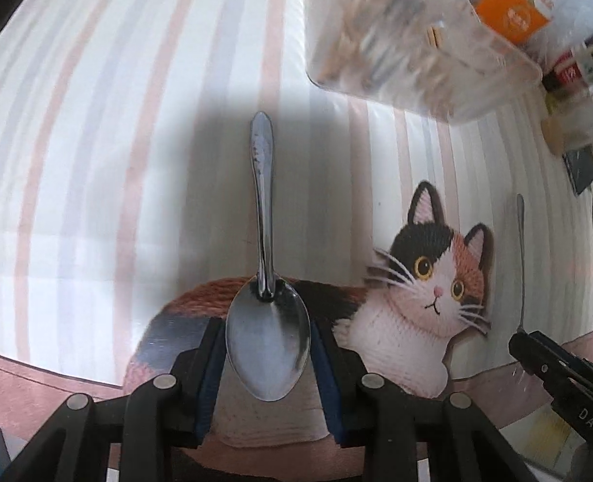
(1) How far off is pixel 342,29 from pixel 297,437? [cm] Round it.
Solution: The distance of pixel 297,437 from pixel 342,29 is about 25 centimeters.
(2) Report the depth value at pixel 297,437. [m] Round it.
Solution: The camera sees pixel 297,437 at a depth of 0.16 meters.
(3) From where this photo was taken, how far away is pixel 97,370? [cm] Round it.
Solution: Pixel 97,370 has a depth from the camera of 14 centimeters.
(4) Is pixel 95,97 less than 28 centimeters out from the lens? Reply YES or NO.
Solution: YES.
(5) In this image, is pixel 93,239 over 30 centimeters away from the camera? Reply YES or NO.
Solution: NO.
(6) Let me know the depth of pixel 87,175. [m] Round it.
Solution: The distance from the camera to pixel 87,175 is 0.15 meters.
